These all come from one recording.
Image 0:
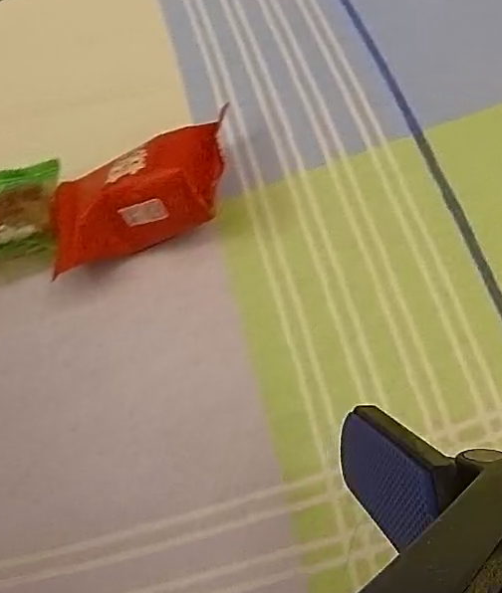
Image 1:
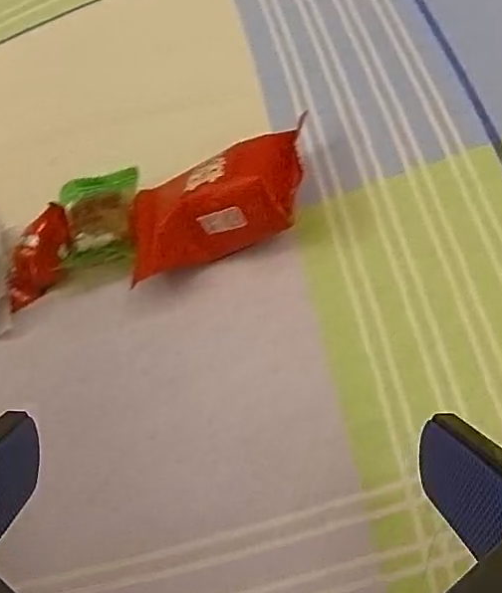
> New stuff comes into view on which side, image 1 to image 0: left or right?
right
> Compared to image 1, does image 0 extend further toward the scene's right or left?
right
